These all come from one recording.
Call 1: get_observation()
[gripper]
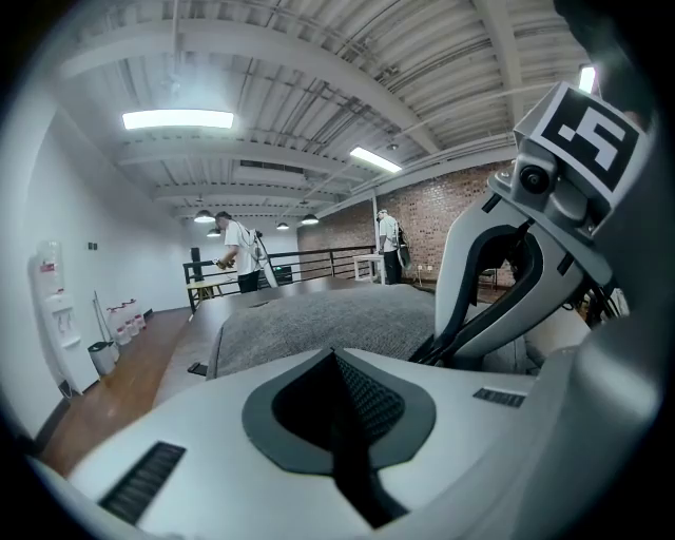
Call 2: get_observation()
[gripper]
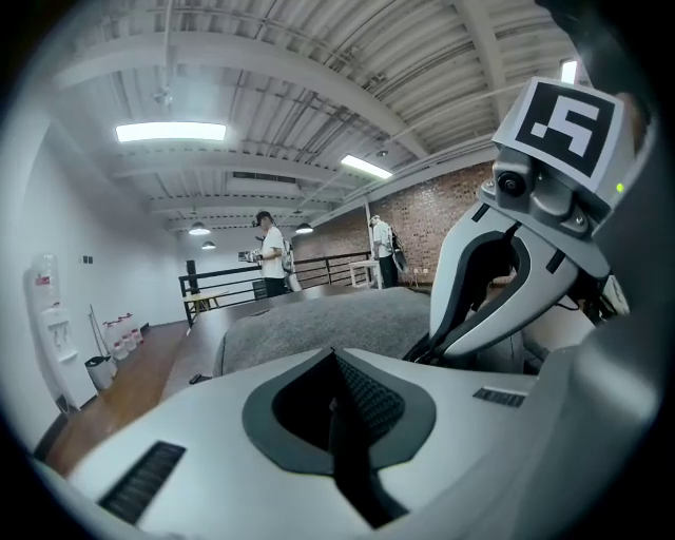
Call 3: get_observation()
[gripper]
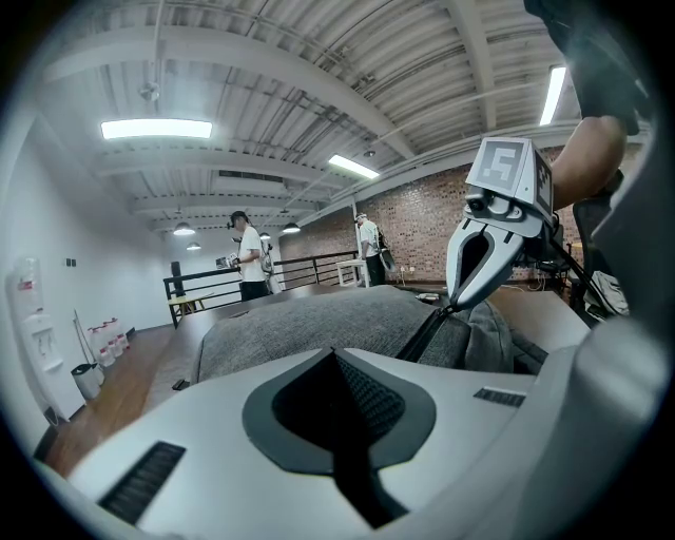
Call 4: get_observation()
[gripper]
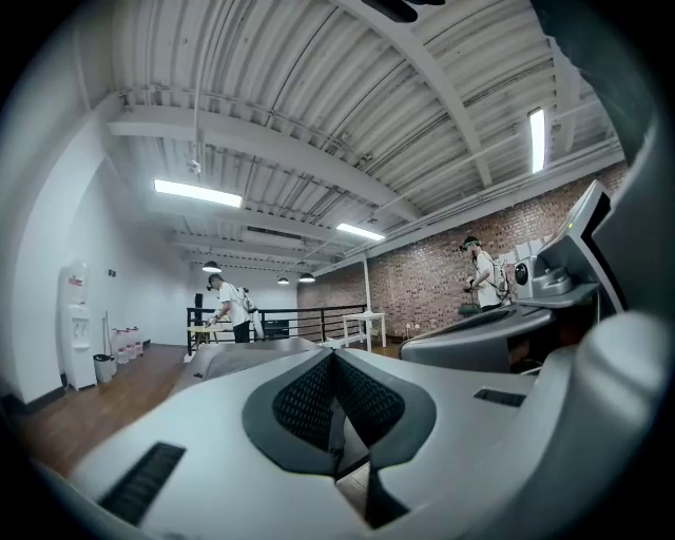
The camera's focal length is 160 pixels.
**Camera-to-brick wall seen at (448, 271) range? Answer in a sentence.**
The depth is 3.11 m.

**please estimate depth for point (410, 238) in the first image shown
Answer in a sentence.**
The depth is 3.84 m.

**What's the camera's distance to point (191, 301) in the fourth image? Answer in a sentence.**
Its depth is about 4.74 m.

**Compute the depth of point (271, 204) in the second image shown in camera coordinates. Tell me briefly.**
Roughly 4.59 m from the viewpoint.

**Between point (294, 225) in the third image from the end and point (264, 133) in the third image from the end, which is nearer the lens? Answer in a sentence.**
Pretty sure it's point (264, 133) in the third image from the end.

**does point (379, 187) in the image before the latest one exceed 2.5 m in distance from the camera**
Yes

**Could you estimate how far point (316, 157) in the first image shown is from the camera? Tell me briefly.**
Depth: 3.12 m.

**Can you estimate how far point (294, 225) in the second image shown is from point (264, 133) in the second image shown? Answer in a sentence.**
The distance is about 3.82 m.

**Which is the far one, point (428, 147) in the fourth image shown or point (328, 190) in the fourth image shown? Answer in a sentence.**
Point (328, 190) in the fourth image shown lies farther out.

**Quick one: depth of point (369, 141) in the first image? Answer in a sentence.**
The depth is 2.72 m.

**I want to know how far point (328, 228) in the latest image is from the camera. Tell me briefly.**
About 4.37 m from the camera.

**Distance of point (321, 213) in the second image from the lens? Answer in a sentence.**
I'd say 5.79 m.

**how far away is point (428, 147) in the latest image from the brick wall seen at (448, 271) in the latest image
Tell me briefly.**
Just about 2.59 m.

